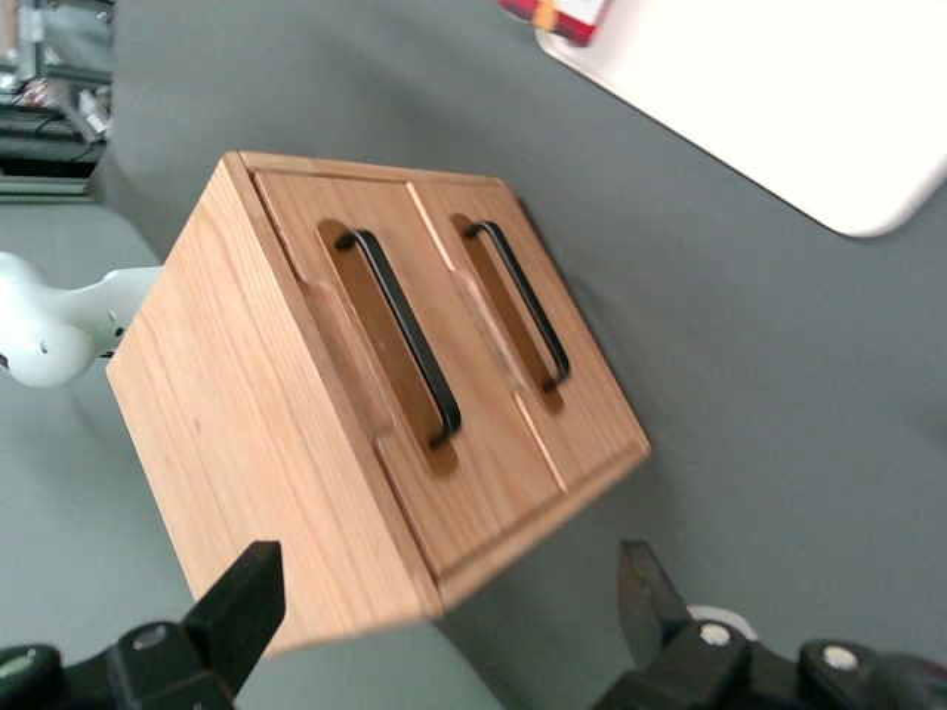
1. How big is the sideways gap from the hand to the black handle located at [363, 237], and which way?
7.1 cm left.
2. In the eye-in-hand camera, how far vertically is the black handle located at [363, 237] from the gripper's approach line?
10.3 cm up.
